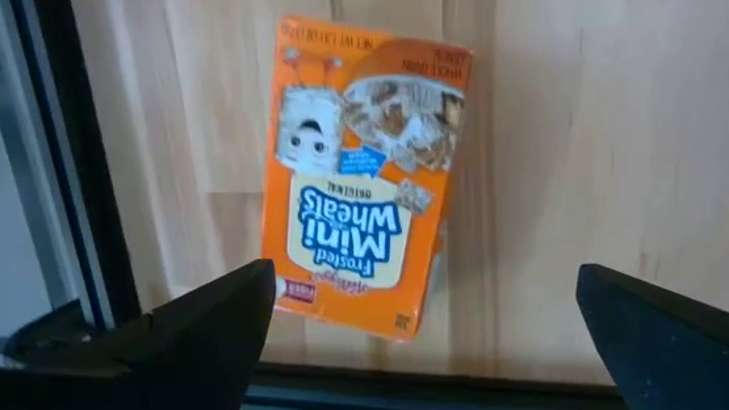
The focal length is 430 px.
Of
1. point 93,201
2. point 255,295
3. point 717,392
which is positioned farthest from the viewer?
point 93,201

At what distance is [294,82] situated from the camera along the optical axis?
0.535 ft

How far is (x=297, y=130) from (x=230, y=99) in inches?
2.46

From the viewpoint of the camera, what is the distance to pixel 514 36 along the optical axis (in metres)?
0.174

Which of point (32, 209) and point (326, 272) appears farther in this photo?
point (32, 209)

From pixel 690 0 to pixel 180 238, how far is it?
26.2cm

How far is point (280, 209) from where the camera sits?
0.594ft

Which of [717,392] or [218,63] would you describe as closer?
[717,392]

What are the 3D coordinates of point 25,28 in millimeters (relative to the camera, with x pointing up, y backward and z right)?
(84, -212, -162)

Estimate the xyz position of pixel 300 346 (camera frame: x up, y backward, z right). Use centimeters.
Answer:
(-8.0, -24.2, -3.6)

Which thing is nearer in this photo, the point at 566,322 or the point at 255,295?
the point at 255,295

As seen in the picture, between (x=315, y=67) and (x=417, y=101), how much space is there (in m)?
0.040

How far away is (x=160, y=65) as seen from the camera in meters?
0.215

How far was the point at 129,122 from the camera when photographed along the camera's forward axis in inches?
8.99

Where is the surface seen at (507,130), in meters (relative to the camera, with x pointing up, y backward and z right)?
(0.033, -0.185, 0.064)

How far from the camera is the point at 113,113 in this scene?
229 millimetres

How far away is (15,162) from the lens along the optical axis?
23.8cm

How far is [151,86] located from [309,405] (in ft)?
0.611

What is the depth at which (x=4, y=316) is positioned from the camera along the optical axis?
28.6 cm

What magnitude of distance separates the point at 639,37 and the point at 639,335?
0.136 meters

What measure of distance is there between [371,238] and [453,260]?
55 millimetres

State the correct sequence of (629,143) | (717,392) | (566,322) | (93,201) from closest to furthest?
(717,392), (629,143), (566,322), (93,201)

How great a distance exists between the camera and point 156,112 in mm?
223
